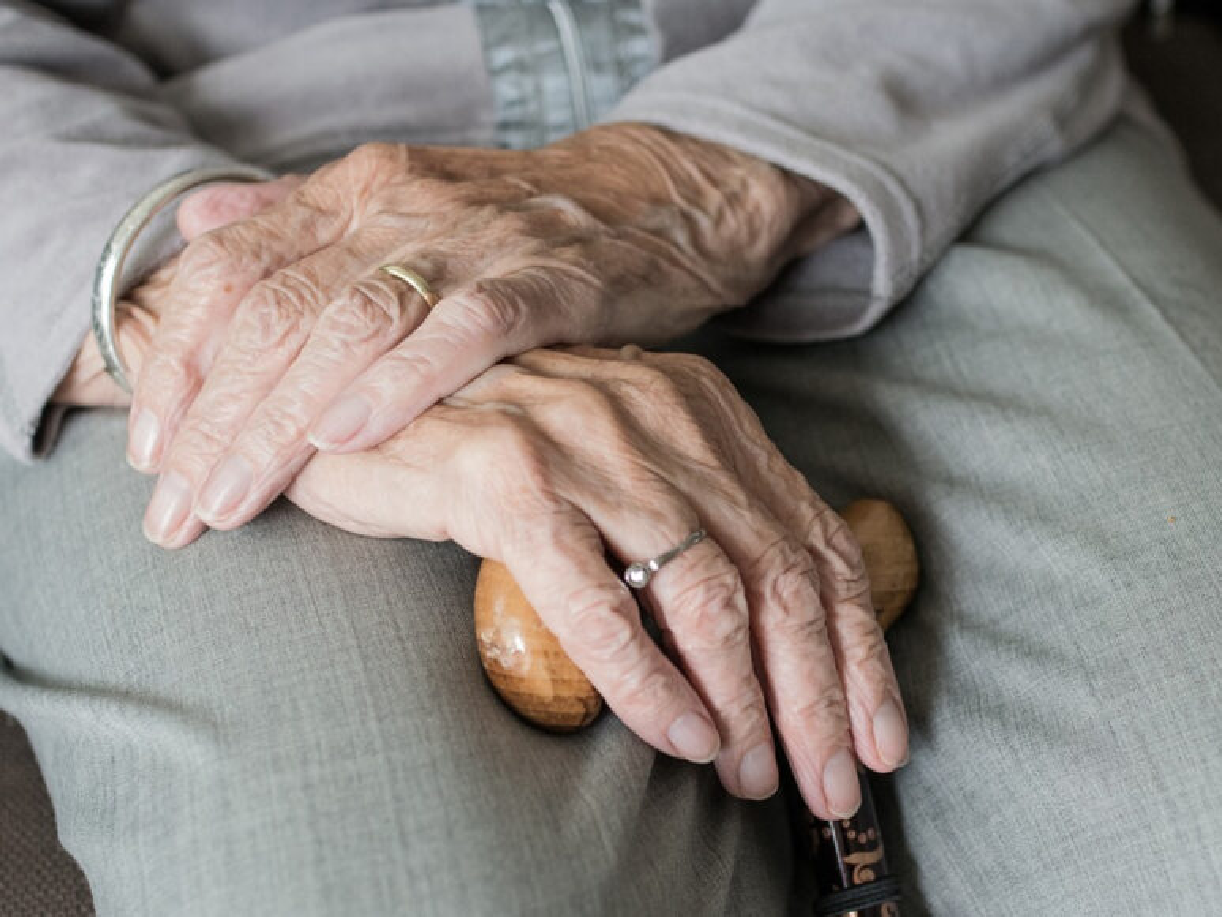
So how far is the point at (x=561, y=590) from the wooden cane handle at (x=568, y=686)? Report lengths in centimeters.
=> 2.5 centimeters
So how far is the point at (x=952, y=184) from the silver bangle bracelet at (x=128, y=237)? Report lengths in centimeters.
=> 22.0 centimeters
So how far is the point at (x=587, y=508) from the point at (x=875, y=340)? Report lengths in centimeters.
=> 14.6 centimeters
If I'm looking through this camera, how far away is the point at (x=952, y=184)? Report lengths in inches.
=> 18.7 inches
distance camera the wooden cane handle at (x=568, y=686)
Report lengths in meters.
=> 0.364 meters
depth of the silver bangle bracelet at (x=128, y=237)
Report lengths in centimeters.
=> 41.7 centimeters
